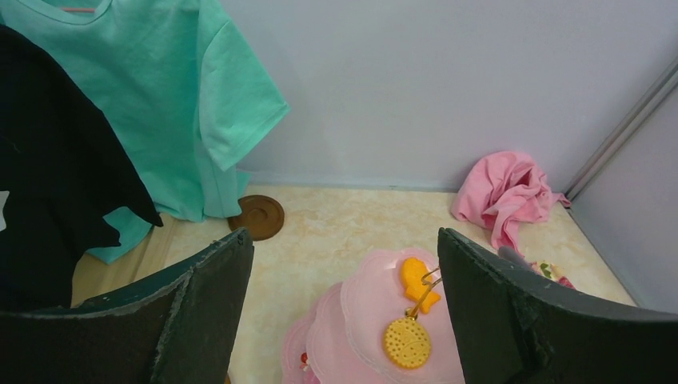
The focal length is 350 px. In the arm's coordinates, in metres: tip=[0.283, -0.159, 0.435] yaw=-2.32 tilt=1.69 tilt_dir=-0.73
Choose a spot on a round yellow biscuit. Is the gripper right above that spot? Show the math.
Round yellow biscuit: at (405, 335)
Where the gripper would land: below the picture
Error right in the picture ≈ 0.096 m
Error up in the picture ≈ 0.057 m
Picture right, in the arm's axes = (cos(yaw), sin(yaw)) = (cos(-2.32), sin(-2.32)) = (-0.681, -0.732)
Picture up, in the arm's axes = (-sin(yaw), cos(yaw)) = (0.732, -0.681)
Move = error right · picture right + error up · picture up = 0.096 · (-0.681, -0.732) + 0.057 · (0.732, -0.681) = (-0.024, -0.109) m
New position = tip + move = (0.283, -0.159) + (-0.024, -0.109) = (0.259, -0.268) m
Distance to move = √((-0.024)² + (-0.109)²) = 0.112 m
Lined up (within 0.02 m)? 0.112 ≥ 0.02, so no
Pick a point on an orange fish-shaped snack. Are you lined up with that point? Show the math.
Orange fish-shaped snack: at (412, 270)
Where the gripper would land: below the picture
Error right in the picture ≈ 0.110 m
Error up in the picture ≈ 0.127 m
Picture right, in the arm's axes = (cos(yaw), sin(yaw)) = (cos(-2.32), sin(-2.32)) = (-0.681, -0.732)
Picture up, in the arm's axes = (-sin(yaw), cos(yaw)) = (0.732, -0.681)
Move = error right · picture right + error up · picture up = 0.110 · (-0.681, -0.732) + 0.127 · (0.732, -0.681) = (0.018, -0.167) m
New position = tip + move = (0.283, -0.159) + (0.018, -0.167) = (0.301, -0.326) m
Distance to move = √(0.018² + (-0.167)²) = 0.168 m
Lined up (within 0.02 m)? 0.168 ≥ 0.02, so no
